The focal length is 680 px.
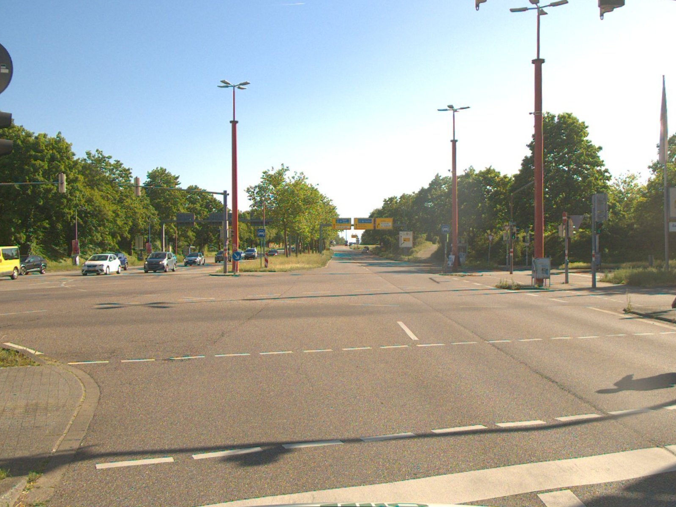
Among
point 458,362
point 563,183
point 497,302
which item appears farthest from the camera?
point 563,183

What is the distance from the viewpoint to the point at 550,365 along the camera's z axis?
31.7 feet

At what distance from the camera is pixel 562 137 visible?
2799 inches

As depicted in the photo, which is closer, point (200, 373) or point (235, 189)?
point (200, 373)

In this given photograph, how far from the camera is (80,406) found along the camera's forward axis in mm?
7044

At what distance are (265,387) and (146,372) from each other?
201cm

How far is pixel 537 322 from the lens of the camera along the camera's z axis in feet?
50.6

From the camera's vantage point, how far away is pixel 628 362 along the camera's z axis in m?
10.0

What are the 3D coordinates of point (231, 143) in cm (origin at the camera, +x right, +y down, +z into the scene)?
(-744, -734, 4779)

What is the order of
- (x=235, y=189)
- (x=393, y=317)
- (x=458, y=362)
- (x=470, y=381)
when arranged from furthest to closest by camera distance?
1. (x=235, y=189)
2. (x=393, y=317)
3. (x=458, y=362)
4. (x=470, y=381)

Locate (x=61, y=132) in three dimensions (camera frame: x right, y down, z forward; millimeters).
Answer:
(-26667, -11106, 65617)

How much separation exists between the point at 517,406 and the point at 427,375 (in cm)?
198

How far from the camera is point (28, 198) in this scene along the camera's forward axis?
61.7m

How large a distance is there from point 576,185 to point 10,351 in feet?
196

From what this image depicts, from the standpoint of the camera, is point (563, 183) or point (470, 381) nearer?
point (470, 381)

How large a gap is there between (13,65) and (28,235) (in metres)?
65.8

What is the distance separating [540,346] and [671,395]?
409 cm

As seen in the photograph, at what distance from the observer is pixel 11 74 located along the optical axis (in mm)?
6731

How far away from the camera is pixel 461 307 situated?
1905 cm

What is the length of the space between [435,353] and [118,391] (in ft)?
16.5

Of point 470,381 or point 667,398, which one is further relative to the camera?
point 470,381

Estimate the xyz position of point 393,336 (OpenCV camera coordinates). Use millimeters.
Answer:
(1015, 1465, 12559)

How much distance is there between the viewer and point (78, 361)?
997cm
